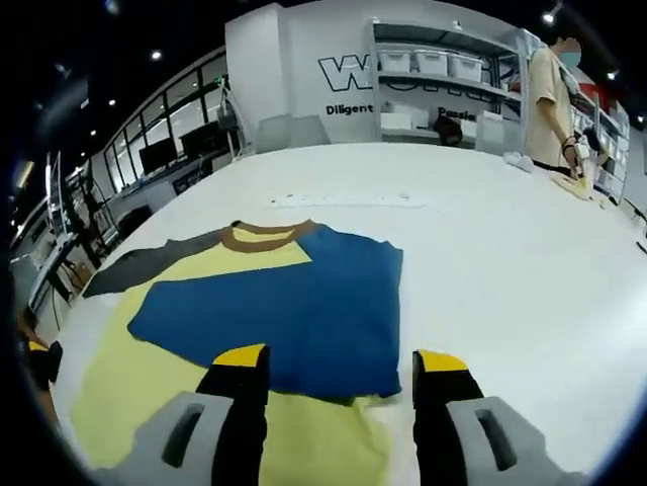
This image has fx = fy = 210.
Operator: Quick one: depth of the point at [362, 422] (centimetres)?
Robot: approx. 9.6cm
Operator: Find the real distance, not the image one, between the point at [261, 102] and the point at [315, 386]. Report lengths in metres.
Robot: approx. 2.494m
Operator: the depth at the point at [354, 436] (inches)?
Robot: approx. 3.5in
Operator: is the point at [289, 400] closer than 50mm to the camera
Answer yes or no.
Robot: no
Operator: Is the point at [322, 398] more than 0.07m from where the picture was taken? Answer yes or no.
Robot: yes
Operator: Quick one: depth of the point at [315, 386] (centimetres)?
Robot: approx. 11.6cm
